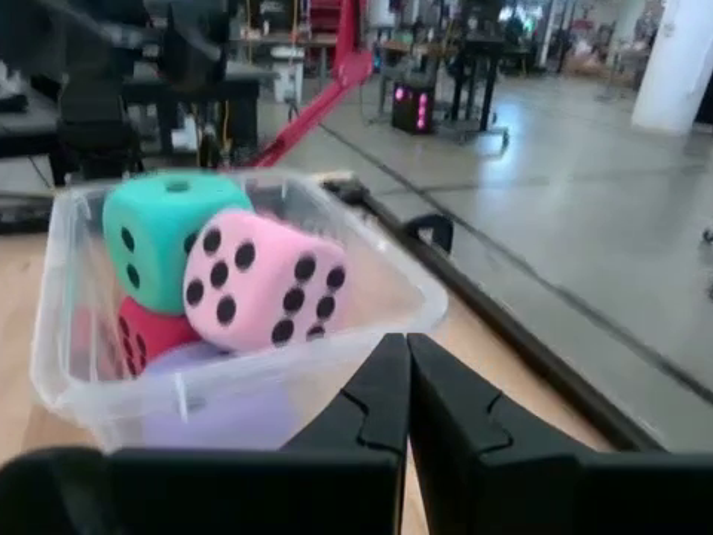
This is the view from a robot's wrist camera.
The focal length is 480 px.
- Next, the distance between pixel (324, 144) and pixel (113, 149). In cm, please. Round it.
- Approximately 389 cm.
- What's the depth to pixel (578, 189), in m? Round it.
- 3.66 m from the camera.
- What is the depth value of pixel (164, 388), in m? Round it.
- Estimated at 0.18 m.
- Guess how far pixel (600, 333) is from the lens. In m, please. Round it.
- I'd say 2.00 m.
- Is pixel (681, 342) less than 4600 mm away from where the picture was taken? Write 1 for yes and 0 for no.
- 1
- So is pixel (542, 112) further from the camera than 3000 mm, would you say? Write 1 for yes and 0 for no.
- 1
